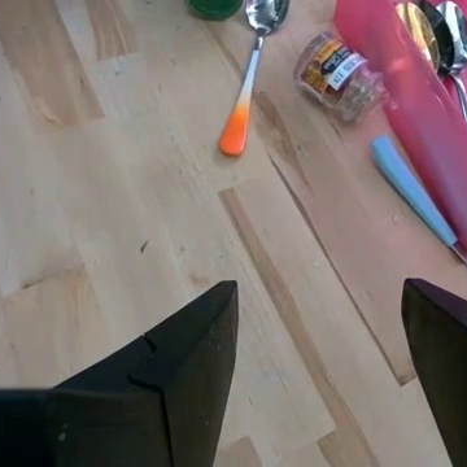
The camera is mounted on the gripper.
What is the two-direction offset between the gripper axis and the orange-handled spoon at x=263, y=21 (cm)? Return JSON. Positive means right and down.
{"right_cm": -3.1, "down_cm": -9.3}

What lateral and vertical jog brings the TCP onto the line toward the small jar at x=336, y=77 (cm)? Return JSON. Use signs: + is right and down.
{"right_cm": 2.0, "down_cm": -5.3}

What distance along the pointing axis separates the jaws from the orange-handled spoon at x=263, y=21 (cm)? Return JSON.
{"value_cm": 26.7}

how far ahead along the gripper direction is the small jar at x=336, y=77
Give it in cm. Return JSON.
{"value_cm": 20.2}

